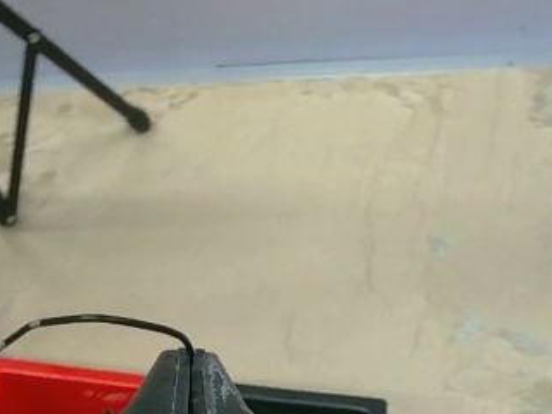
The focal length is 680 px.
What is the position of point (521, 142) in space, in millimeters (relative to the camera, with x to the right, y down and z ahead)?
(195, -50, 576)

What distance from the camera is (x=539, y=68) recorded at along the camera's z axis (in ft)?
2.046

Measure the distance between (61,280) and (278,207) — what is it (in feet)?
0.597

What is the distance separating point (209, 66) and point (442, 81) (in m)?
0.209

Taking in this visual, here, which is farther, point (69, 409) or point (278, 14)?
point (278, 14)

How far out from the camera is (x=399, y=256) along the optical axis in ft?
1.703

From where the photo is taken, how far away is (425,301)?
1.628 ft

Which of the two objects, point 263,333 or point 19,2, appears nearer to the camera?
point 263,333

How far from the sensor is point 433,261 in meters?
0.516

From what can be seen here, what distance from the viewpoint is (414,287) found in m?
0.503

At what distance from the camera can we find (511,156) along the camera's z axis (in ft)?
1.868

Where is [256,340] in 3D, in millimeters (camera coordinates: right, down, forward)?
(-14, 96, 483)

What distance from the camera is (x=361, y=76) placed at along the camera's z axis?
0.630m

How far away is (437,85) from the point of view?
61.8 centimetres

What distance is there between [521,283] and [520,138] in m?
0.135

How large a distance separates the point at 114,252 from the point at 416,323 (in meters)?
0.236

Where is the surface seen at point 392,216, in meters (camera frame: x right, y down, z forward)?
(0.089, 0.009, 0.541)

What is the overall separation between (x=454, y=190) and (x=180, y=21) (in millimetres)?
285

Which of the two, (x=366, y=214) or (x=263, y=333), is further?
(x=366, y=214)

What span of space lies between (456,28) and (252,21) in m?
0.179

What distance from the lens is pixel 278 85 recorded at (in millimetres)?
630

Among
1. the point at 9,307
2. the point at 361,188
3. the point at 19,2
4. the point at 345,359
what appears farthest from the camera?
the point at 19,2

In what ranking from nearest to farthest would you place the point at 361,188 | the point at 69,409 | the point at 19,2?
the point at 69,409 < the point at 361,188 < the point at 19,2
